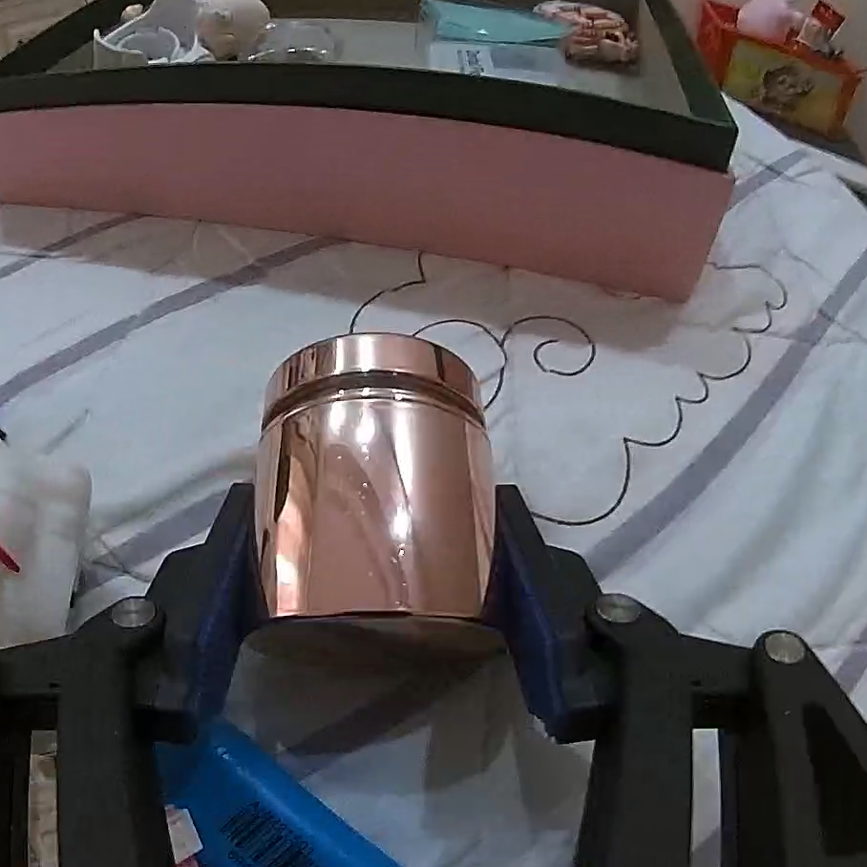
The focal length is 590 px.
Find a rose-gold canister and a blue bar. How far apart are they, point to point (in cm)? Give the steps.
Rose-gold canister: at (376, 492), depth ~ 9.2 cm
Blue bar: at (306, 825), depth ~ 7.3 cm
Difference in the image plane ~ 5.6 cm
Depth difference = 9.2 - 7.3 = 1.9 cm
Total distance = sqrt(difference in the image plane**2 + depth difference**2) = sqrt(5.6**2 + 1.9**2) = 5.9 cm
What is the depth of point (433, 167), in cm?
15.5
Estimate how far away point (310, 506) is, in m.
0.09
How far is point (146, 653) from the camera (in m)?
0.07
